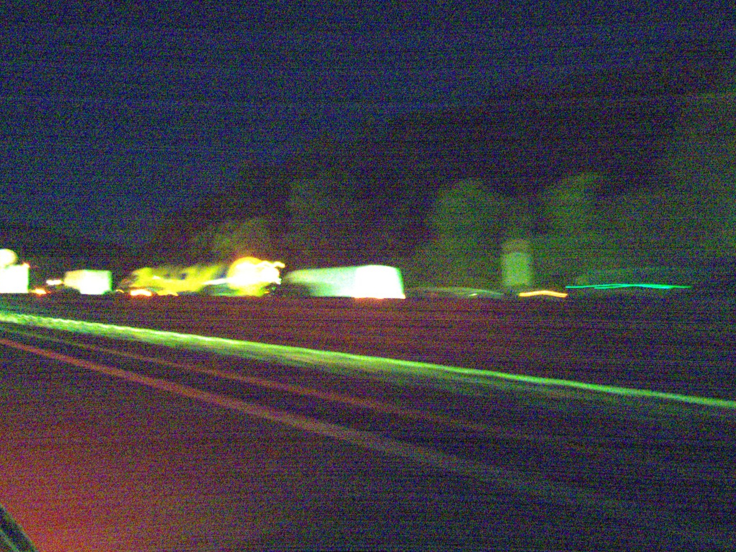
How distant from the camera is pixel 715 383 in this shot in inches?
151

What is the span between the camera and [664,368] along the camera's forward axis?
4.12 metres

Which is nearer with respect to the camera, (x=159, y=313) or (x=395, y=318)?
(x=395, y=318)

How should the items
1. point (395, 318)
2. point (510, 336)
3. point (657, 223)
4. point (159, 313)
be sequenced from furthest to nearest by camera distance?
point (657, 223), point (159, 313), point (395, 318), point (510, 336)

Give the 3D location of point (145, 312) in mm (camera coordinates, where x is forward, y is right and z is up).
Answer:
(9984, -4947, -790)

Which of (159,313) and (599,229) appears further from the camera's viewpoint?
(599,229)

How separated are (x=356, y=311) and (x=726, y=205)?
25151 millimetres

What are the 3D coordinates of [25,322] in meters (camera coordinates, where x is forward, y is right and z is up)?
(18.41, -14.15, -1.87)

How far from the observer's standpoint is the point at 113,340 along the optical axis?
11.8 metres

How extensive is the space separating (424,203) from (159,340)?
197 ft

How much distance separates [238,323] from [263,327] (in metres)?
0.75

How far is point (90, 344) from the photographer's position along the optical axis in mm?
11182

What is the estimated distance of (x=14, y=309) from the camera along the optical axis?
53.7 feet

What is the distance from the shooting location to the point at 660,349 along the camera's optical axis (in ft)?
13.4

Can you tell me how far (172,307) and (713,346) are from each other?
859 cm

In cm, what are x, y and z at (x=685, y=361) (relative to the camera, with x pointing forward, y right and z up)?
(398, 267, -70)

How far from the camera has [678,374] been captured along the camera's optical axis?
406 centimetres

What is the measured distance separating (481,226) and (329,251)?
44.7 metres

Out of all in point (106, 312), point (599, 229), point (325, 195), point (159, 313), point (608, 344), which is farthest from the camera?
point (325, 195)

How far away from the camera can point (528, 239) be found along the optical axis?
29731 millimetres

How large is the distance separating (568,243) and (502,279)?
15.3 feet

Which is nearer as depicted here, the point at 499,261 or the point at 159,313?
the point at 159,313

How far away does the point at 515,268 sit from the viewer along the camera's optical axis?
28257mm
